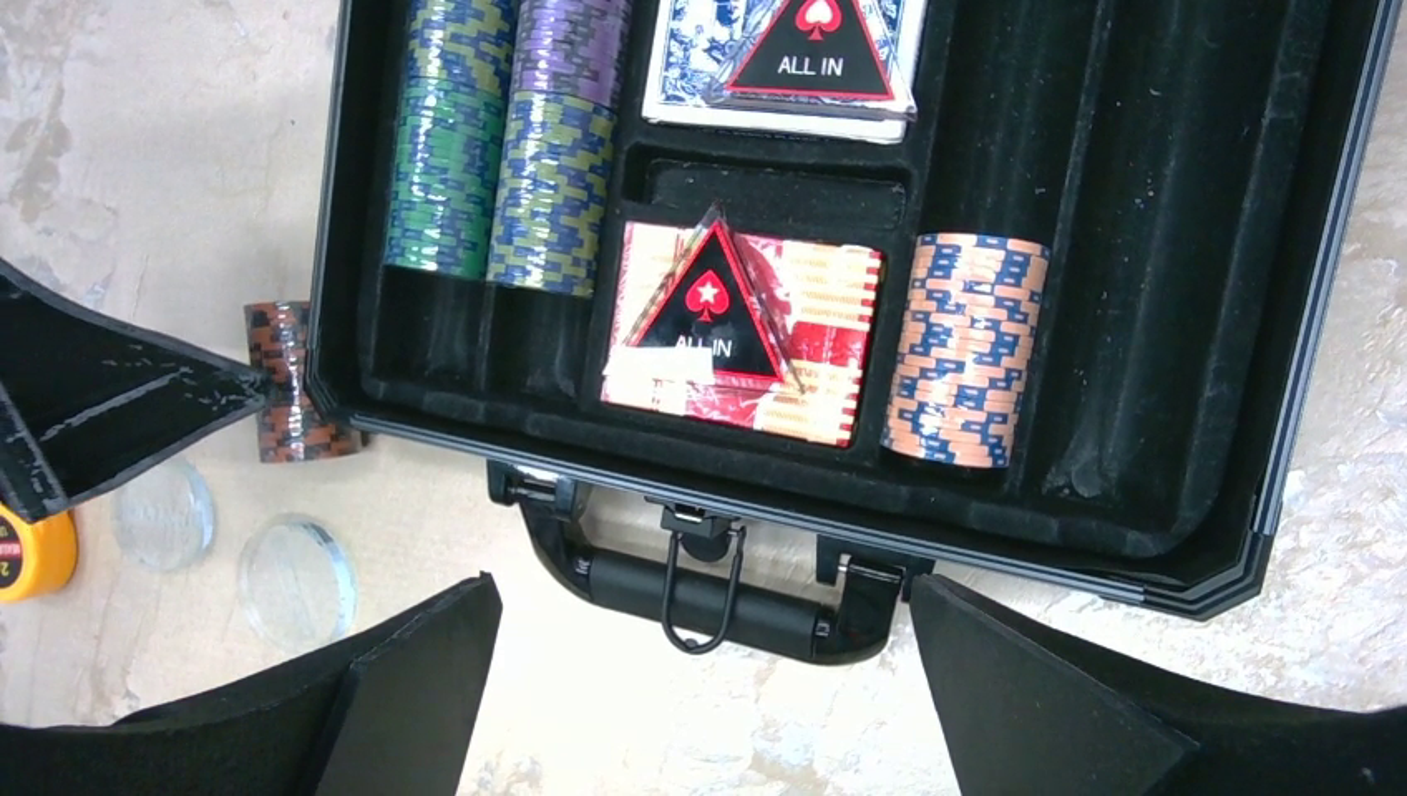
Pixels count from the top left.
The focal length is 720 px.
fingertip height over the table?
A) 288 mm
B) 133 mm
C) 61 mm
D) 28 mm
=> B
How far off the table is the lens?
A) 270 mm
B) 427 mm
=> A
